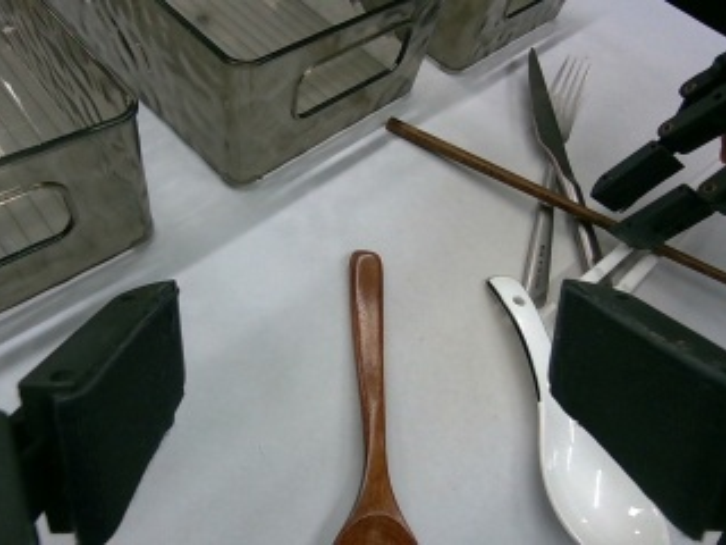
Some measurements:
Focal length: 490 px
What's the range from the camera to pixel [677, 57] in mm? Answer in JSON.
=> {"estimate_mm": 430}
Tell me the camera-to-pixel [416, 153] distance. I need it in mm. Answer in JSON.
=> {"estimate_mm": 298}
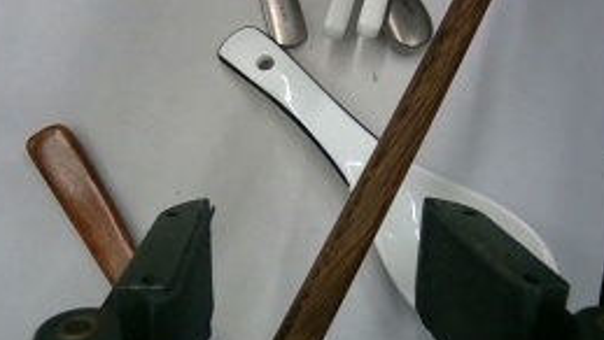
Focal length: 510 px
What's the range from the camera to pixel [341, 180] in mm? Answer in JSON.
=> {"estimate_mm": 172}
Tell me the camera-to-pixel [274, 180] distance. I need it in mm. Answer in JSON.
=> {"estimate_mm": 171}
